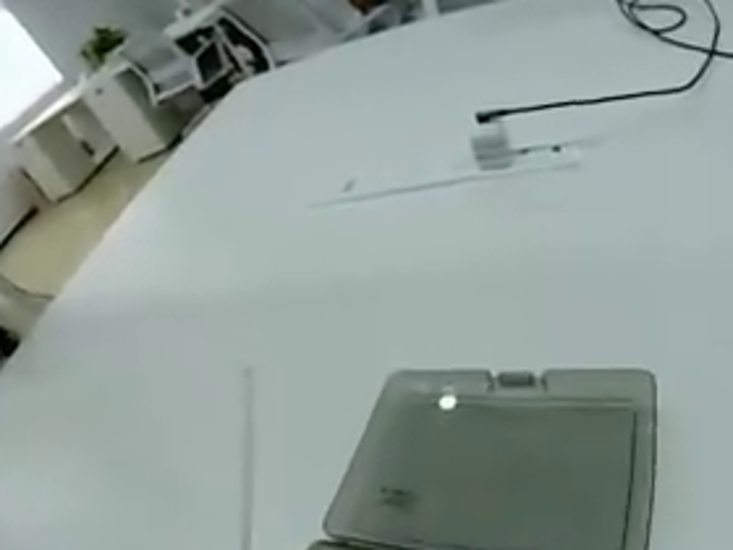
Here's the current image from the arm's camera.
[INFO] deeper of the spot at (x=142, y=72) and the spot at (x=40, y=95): the spot at (x=40, y=95)
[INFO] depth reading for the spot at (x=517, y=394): 0.305 m
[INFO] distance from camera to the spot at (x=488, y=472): 0.274 m
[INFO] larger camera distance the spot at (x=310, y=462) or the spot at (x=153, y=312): the spot at (x=153, y=312)
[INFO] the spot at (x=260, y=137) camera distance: 0.878 m
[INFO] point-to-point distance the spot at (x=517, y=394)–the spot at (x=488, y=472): 0.052 m
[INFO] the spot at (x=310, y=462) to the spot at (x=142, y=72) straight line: 3.746 m
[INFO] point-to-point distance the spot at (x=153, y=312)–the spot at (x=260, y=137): 0.397 m
